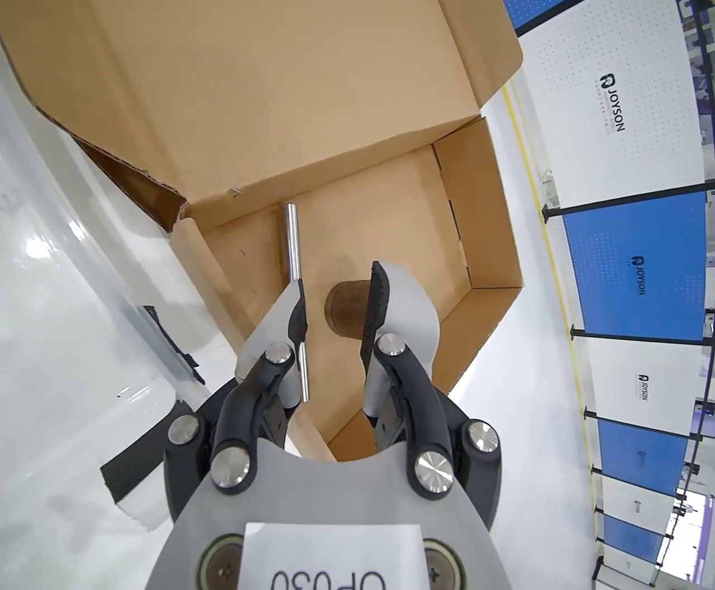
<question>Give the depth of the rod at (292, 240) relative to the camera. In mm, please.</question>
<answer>204</answer>
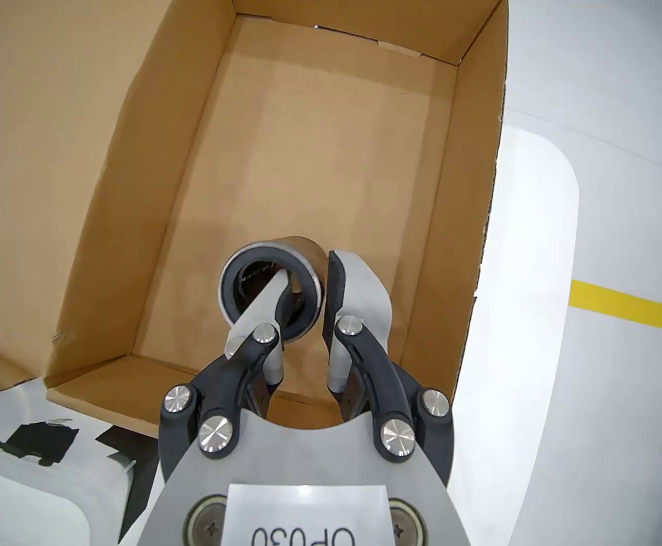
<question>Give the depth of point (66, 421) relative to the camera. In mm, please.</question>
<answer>149</answer>
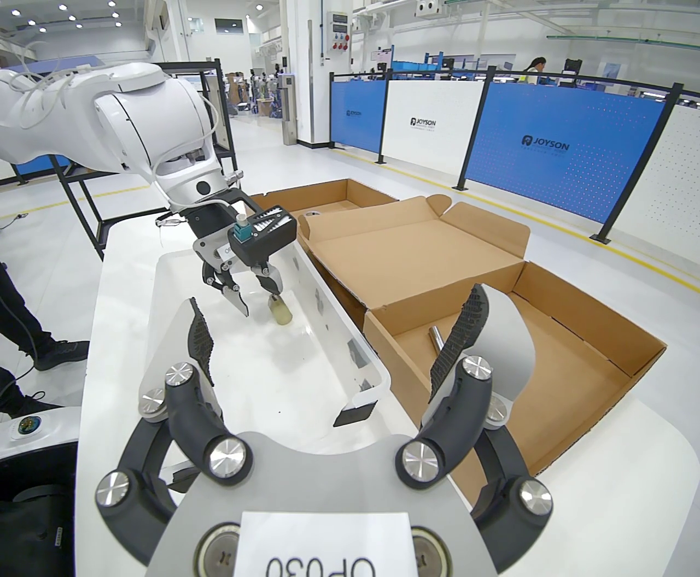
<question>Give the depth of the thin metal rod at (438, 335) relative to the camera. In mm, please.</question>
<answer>370</answer>
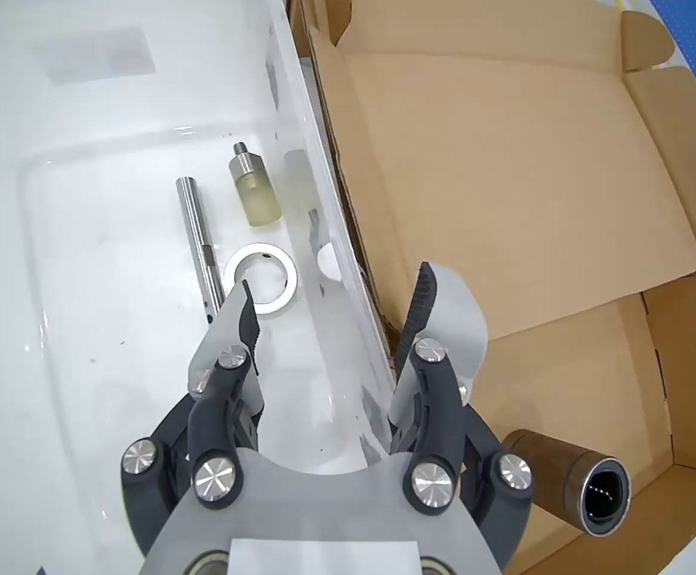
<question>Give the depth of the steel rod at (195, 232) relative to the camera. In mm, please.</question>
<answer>196</answer>
